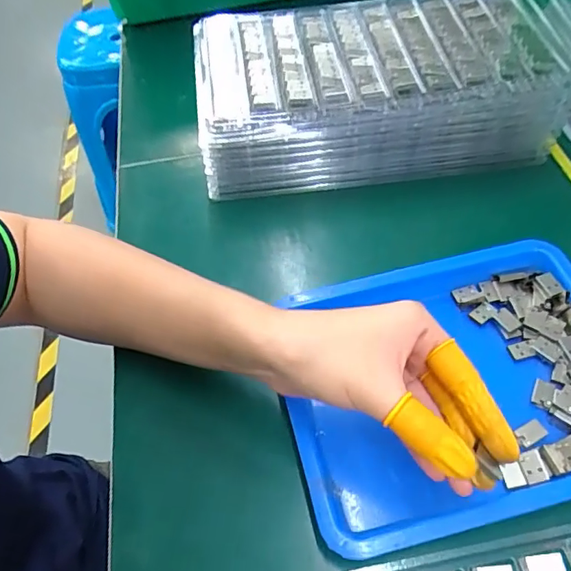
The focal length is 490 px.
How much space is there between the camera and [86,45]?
1350 millimetres

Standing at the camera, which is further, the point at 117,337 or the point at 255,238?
the point at 255,238

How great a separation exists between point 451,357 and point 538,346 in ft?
0.386

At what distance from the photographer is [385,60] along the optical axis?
0.428 metres

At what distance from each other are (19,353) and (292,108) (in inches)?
39.32

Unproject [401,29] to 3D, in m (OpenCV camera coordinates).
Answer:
(0.107, -0.229, 0.470)

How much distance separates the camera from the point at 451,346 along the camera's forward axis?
0.237m

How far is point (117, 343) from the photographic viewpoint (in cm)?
33.3

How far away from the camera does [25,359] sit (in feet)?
3.754

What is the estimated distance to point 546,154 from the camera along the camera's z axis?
425 mm

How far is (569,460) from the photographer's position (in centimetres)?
27.0

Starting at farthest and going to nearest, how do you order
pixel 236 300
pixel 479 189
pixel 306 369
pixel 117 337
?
1. pixel 479 189
2. pixel 117 337
3. pixel 236 300
4. pixel 306 369

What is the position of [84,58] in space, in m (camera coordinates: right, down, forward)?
(-0.528, -0.590, 1.393)

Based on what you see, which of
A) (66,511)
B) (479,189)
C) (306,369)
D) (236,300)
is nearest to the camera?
(306,369)

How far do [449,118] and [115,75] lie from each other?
3.600ft

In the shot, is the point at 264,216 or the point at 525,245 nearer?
the point at 525,245

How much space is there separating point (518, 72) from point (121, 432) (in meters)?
0.402

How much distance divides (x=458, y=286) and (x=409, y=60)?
196 mm

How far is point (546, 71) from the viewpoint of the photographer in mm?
399

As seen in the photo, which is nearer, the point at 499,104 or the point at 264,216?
the point at 499,104

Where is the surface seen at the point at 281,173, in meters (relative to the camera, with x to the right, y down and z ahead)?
(-0.003, -0.092, 0.427)

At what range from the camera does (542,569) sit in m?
0.236

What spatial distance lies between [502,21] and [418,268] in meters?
0.256
